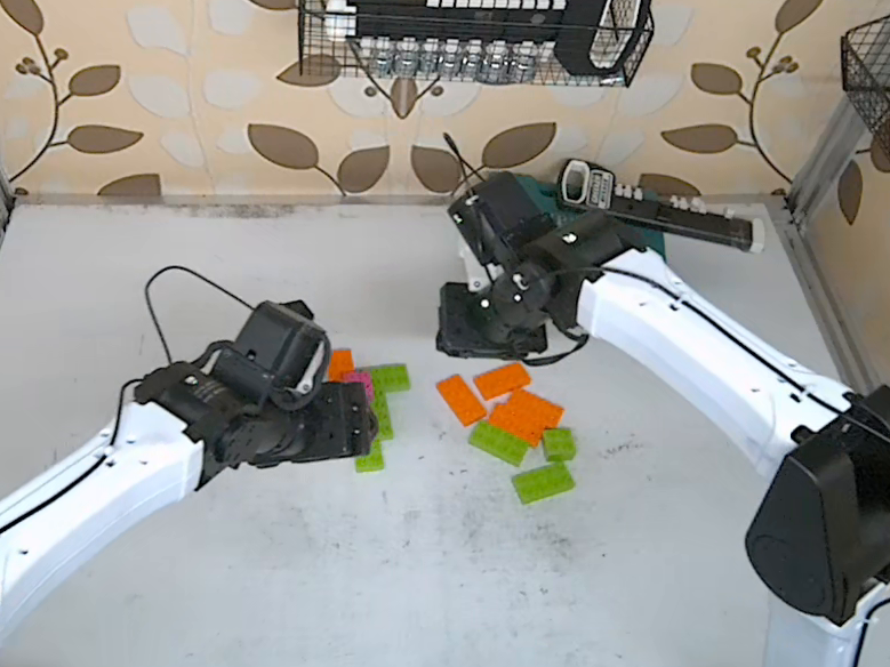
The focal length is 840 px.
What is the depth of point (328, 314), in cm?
80.2
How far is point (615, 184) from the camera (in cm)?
115.9
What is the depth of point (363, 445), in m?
0.742
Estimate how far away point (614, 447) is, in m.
0.980
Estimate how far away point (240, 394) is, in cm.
64.5
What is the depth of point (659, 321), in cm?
57.3
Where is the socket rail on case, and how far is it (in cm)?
(582, 184), 116.1 cm
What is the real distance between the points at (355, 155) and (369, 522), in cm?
52.4
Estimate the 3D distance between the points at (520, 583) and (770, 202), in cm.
72.3
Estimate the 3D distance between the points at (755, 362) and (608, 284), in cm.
10.9
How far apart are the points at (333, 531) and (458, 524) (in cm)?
13.8
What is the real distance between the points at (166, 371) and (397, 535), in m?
0.414
